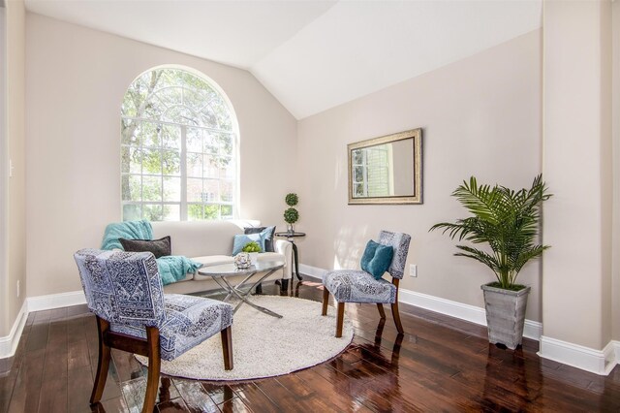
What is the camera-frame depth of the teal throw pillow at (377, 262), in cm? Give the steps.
Edge pixels: (387, 245), (375, 279)
Actual span across the line of sight ≈ 32.6 cm
Span in the image = √((387 - 375)² + (279 - 245)²) = 36 px
Focal length ≈ 330 px
Depth = focal length · actual span / span in the image = 330 · 32.6 / 36 = 298.8 cm
